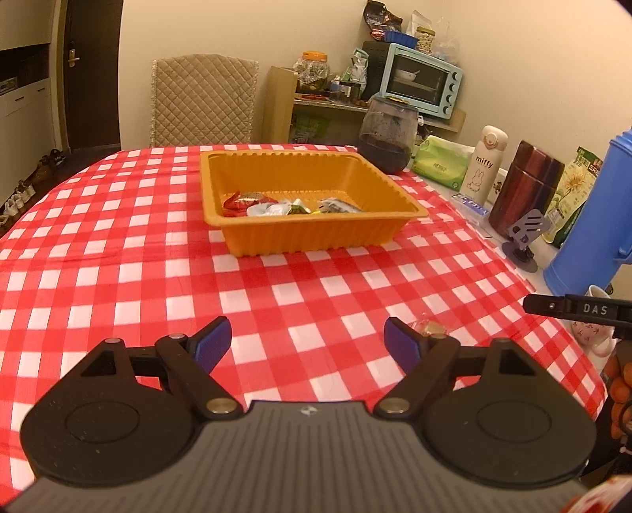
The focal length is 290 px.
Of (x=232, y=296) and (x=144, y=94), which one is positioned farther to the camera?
(x=144, y=94)

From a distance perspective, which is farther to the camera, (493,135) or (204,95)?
(204,95)

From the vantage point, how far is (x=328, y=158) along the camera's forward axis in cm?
48.6

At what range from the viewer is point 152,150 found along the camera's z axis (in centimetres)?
55.6

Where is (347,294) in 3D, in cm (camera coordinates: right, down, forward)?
(4.3, 4.9, 31.7)

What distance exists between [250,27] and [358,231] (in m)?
1.266

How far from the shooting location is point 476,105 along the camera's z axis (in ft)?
3.780

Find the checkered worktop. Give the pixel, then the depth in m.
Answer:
[119, 276], 0.275 m

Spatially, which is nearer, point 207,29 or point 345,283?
point 345,283

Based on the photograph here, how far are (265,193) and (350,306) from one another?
251 mm

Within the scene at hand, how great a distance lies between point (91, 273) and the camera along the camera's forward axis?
0.268m

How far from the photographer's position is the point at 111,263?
0.286 metres

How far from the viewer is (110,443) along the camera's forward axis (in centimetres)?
3.9

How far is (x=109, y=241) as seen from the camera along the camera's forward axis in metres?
0.314

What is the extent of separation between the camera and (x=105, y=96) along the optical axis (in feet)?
6.853

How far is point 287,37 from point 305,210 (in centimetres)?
120.3

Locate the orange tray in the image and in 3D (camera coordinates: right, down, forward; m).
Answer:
[316, 233], at (0.010, -0.018, 0.336)

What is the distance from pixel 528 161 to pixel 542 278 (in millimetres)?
224

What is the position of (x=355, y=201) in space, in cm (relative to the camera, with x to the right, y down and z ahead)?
(8.0, -8.1, 48.9)

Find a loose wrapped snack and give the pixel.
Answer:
(429, 326)
